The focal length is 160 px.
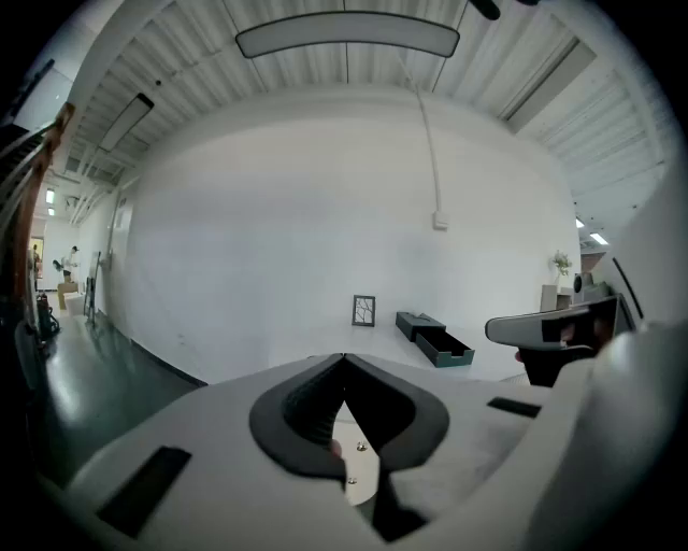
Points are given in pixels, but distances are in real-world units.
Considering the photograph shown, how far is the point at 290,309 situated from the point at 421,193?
38.42 inches

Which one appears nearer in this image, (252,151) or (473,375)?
(473,375)

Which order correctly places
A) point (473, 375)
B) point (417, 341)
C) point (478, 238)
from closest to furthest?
point (473, 375)
point (417, 341)
point (478, 238)

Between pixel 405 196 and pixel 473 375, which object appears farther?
pixel 405 196

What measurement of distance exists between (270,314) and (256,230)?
48.3 centimetres

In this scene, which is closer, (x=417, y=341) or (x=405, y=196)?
(x=417, y=341)

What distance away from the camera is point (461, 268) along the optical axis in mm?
799

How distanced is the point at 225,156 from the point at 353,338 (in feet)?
4.78

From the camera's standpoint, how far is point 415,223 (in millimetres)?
816

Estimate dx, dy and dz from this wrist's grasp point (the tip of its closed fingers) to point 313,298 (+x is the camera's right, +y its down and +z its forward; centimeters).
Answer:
(-16.3, 6.3, 72.2)

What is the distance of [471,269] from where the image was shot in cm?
79.6

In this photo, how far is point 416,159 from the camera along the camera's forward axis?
0.82 metres

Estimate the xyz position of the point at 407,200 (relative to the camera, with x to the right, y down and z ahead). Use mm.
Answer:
(358, -419, 818)

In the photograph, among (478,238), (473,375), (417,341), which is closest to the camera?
(473,375)

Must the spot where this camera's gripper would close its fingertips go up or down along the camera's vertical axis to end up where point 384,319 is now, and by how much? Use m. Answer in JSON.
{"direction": "down", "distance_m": 0.170}

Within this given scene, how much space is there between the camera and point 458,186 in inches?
31.58

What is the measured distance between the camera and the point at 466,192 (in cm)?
79.9

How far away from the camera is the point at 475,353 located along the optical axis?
0.46 metres

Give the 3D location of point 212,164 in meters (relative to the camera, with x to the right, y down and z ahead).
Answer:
(-0.979, -0.841, 0.875)

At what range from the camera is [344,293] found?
828mm

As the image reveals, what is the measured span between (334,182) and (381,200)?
0.28 meters

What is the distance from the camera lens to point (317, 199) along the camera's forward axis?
2.751 ft

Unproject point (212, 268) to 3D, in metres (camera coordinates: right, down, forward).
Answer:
(-0.824, -0.049, 0.863)

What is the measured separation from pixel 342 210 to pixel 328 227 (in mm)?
121

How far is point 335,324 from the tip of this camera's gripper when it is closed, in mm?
735

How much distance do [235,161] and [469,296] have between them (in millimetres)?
1722

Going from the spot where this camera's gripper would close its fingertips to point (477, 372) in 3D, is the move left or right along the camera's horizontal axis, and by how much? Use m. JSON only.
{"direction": "right", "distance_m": 0.371}
